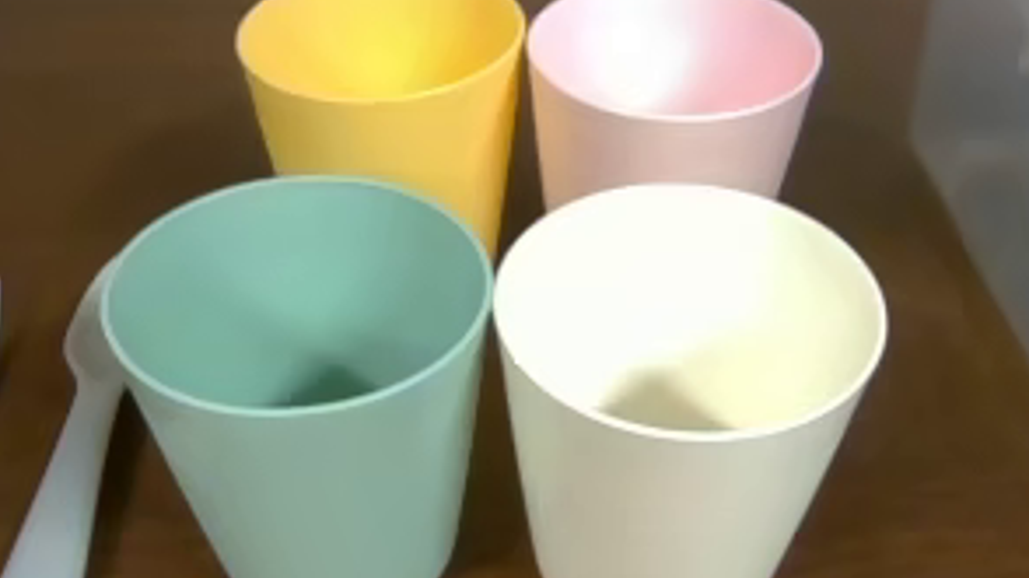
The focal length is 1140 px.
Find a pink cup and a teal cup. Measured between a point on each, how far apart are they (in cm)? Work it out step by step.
Pink cup: pixel (673, 61), depth ~ 33.1 cm
Teal cup: pixel (299, 292), depth ~ 27.0 cm
Gap in the image plane ~ 12.3 cm
Depth gap = 33.1 - 27.0 = 6.1 cm
Total distance = sqrt(gap in the image plane**2 + depth gap**2) = sqrt(12.3**2 + 6.1**2) = 13.7 cm
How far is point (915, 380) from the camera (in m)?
0.331
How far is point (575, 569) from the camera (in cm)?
25.1
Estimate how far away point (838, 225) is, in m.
0.383
